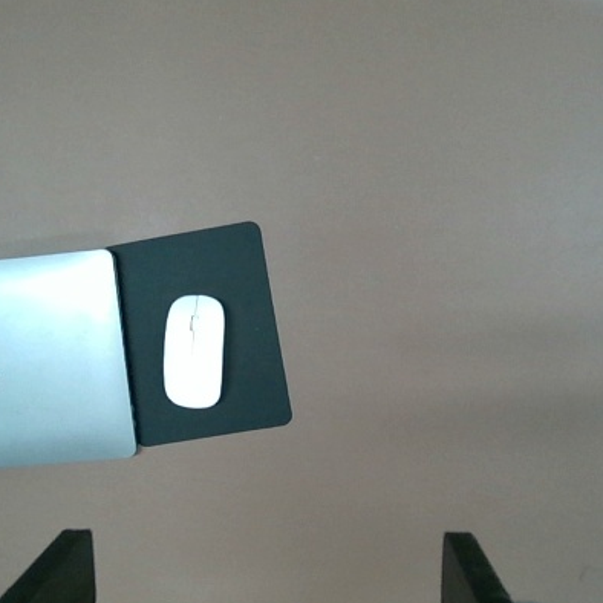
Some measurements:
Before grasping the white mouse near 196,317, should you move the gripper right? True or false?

false

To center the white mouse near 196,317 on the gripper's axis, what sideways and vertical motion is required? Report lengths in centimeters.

left: 9.7 centimeters, then up: 4.6 centimeters

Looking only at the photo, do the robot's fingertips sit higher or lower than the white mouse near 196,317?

lower

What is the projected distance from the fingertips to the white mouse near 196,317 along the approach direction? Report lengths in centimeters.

42.8 centimeters

